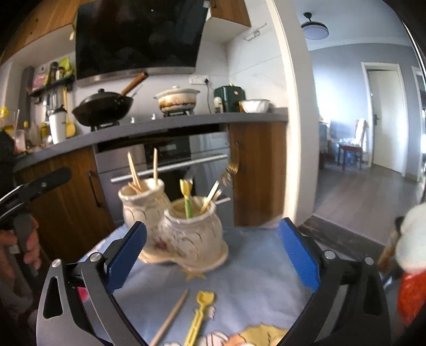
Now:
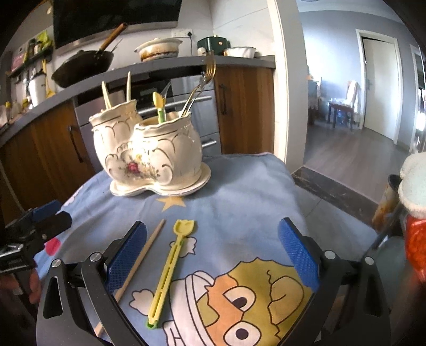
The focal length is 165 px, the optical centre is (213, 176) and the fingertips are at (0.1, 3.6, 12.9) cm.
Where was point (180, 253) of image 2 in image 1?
[202, 319]
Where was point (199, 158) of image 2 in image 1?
[219, 242]
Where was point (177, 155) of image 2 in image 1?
[203, 244]
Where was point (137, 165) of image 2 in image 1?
[166, 245]
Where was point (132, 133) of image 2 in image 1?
[161, 218]
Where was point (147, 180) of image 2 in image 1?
[173, 254]
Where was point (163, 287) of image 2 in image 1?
[190, 342]
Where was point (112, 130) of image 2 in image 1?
[143, 213]
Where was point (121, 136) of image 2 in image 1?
[151, 220]
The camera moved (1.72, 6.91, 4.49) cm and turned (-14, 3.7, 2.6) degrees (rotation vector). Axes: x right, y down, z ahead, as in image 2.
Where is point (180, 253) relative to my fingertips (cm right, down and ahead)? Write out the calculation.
Same point in image 1: (202, 319)
Lens distortion: too large to triangulate
Estimated depth ≈ 16.3 cm
Right of the camera ≈ -3.6 cm
Down from the camera ≈ 8.5 cm
From the fingertips = (right, down, depth) − fingertips = (-3.6, 8.5, 16.3) − (0.1, 3.6, 12.9) = (-3.7, 4.9, 3.4) cm
Between the fingers? no
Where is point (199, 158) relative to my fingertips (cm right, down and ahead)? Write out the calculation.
Same point in image 1: (219, 242)
Lens distortion: too large to triangulate
Estimated depth ≈ 22.9 cm
Right of the camera = (x − centre x) × depth / focal length = (199 − 213) × 22.9 / 165 = -1.9 cm
Down from the camera = (y − centre y) × depth / focal length = (158 − 176) × 22.9 / 165 = -2.5 cm
From the fingertips = (right, down, depth) − fingertips = (-1.9, -2.5, 22.9) − (0.1, 3.6, 12.9) = (-2.0, -6.1, 10.0) cm
Between the fingers? no
